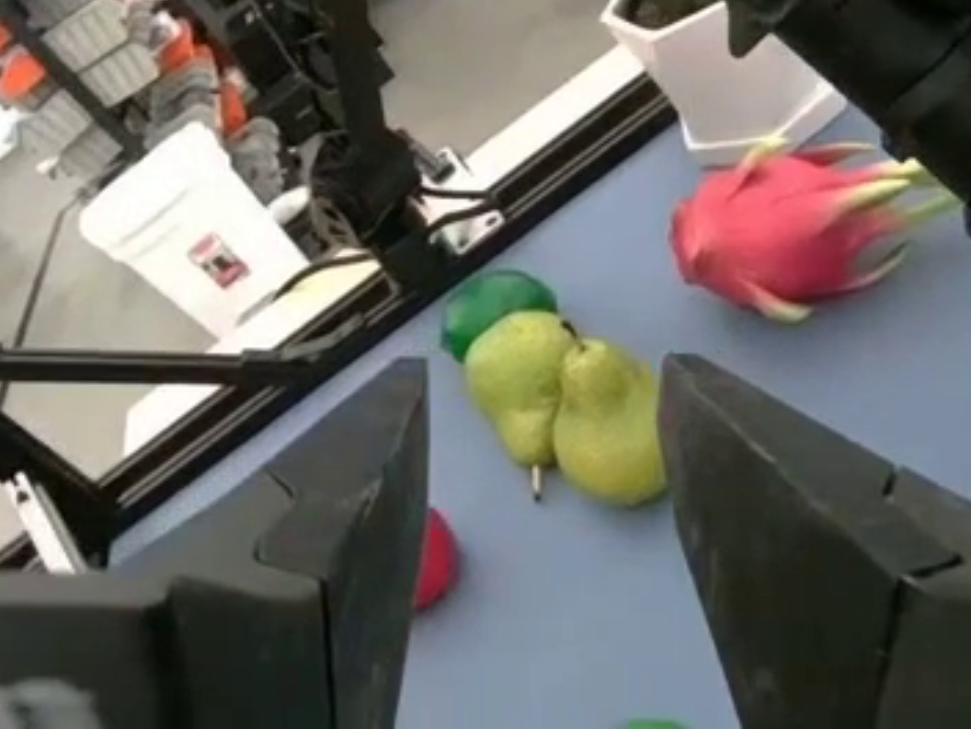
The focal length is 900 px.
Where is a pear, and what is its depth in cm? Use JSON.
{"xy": [608, 440], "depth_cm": 47.6}
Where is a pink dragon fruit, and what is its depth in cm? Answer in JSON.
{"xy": [793, 222], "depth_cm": 49.5}
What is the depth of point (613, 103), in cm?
79.7
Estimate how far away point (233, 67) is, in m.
3.68
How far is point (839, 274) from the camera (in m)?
0.51
